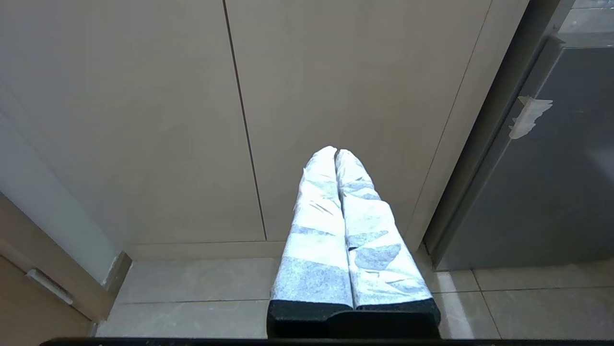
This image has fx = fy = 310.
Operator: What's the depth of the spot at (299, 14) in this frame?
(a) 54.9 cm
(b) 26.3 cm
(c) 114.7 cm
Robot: (a)
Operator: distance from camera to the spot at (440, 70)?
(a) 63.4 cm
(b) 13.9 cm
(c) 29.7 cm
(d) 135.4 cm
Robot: (a)
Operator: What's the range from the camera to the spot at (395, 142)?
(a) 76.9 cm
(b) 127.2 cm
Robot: (a)
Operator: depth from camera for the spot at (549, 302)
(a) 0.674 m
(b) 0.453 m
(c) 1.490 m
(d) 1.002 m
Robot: (d)
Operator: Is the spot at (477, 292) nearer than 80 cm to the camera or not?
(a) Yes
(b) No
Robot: (b)
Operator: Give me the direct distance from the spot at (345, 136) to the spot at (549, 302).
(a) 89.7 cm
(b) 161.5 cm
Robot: (a)
